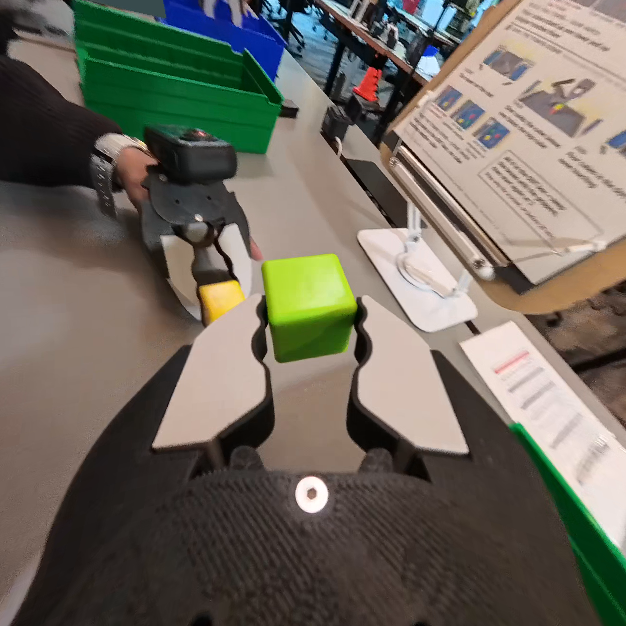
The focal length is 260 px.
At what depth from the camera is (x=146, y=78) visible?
362 millimetres

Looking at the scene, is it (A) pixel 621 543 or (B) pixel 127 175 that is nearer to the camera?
(B) pixel 127 175

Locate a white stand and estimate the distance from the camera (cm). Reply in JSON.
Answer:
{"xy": [420, 284], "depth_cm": 45.9}

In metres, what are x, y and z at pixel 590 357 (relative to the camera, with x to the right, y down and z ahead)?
(1.952, 0.310, 1.844)

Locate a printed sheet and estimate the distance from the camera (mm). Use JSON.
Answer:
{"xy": [542, 399], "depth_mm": 410}

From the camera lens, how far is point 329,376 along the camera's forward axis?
0.314m

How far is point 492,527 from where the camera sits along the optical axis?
0.050 meters

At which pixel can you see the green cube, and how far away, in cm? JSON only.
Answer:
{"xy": [308, 305], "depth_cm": 11.9}

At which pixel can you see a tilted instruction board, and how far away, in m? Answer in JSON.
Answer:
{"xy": [528, 142], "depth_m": 0.277}

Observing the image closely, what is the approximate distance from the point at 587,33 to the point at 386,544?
460 millimetres

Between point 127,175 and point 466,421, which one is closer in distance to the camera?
point 466,421

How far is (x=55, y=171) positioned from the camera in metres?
0.283

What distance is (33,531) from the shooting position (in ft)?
0.583

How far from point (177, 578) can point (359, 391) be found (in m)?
0.053

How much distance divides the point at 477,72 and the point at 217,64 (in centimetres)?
50.1

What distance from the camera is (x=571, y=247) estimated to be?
0.242m

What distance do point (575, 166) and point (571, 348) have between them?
7.357ft

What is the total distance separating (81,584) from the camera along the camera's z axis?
0.040 m

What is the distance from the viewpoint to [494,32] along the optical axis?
312mm

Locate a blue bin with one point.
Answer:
(233,37)

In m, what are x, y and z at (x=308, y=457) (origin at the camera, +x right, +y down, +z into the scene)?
(-0.005, 0.142, 0.258)

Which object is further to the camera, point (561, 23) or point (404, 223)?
point (404, 223)
